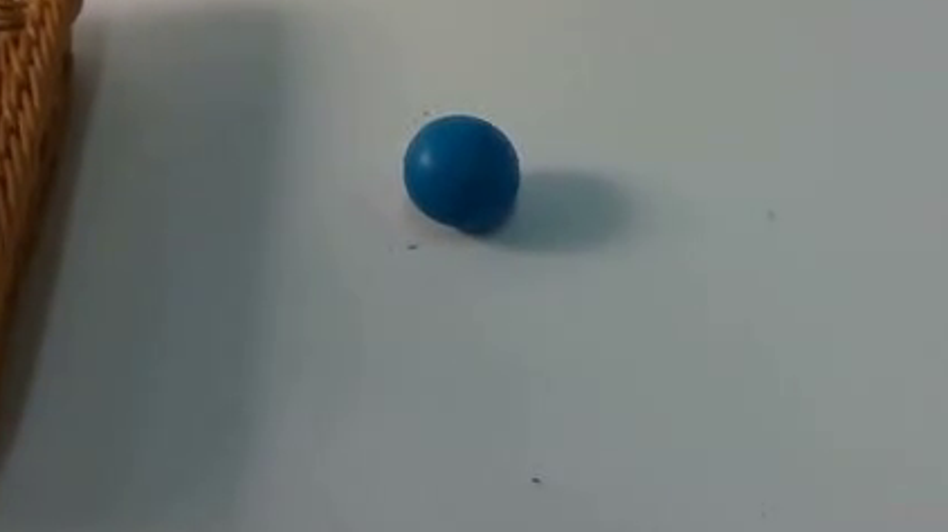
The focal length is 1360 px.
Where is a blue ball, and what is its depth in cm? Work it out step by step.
Location: (461, 160)
Opposite edges: (409, 145), (516, 198)
Size in the image = √((516 - 409)² + (198 - 145)²) = 119 px
True size ≈ 4.4 cm
Distance from the camera = focal length × true size / size in the image = 1360 × 4.4 / 119 = 50.3 cm
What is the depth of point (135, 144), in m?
0.581
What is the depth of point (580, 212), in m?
0.531
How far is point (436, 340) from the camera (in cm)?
49.6
